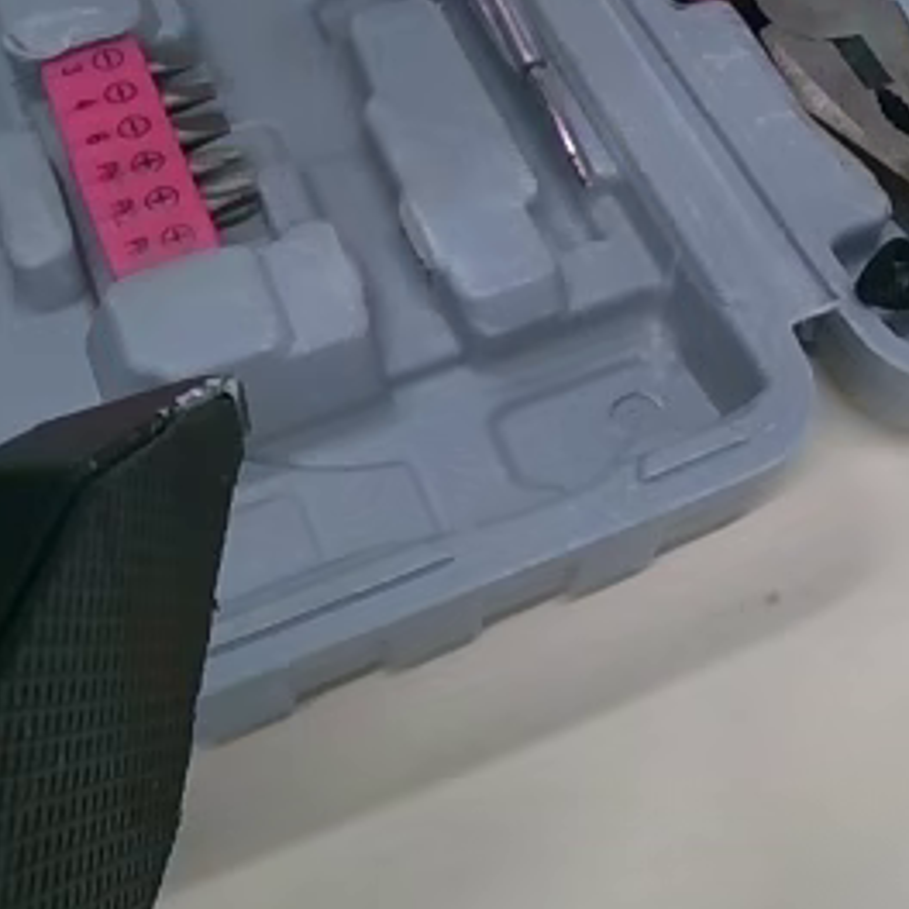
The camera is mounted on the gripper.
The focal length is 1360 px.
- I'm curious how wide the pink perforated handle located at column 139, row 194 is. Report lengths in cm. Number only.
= 1.6
